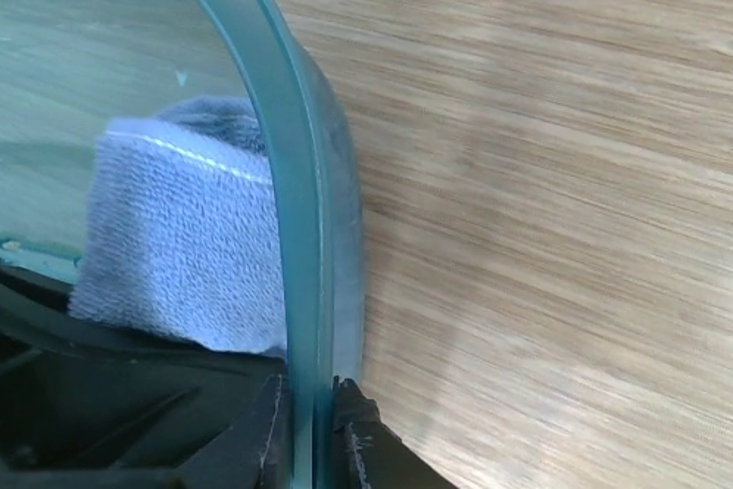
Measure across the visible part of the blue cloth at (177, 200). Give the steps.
Physical size ≈ 5.9 cm
Opposite edges: (177, 105), (177, 339)
Size in pixels = 339 - 105 = 234 px
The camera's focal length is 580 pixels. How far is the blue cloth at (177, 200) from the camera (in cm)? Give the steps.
Depth = focal length * physical size / size in pixels = 580 * 5.9 / 234 = 14.6 cm
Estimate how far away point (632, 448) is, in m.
0.17
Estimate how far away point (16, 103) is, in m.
0.25
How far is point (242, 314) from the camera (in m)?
0.15
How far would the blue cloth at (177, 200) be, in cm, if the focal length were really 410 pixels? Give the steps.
Depth = focal length * physical size / size in pixels = 410 * 5.9 / 234 = 10.3 cm
